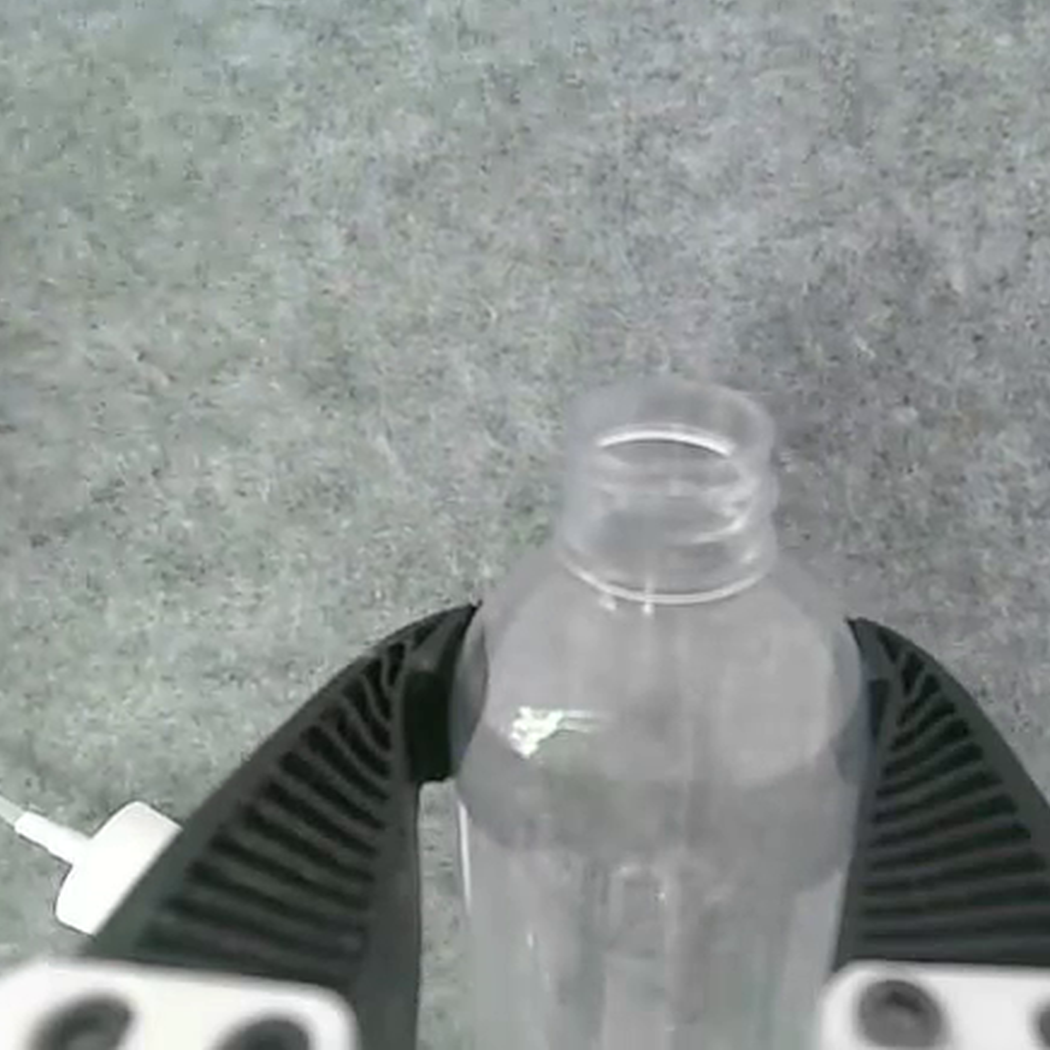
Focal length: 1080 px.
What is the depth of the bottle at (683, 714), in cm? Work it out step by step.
Physical size ≈ 4.5 cm
Edges: (451, 714), (863, 714)
Apparent size = 863 - 451 = 412 px
Depth = focal length × physical size / apparent size = 1080 × 4.5 / 412 = 11.8 cm
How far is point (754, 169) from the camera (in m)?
0.245
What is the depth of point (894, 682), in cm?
11.7
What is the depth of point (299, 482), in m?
0.229
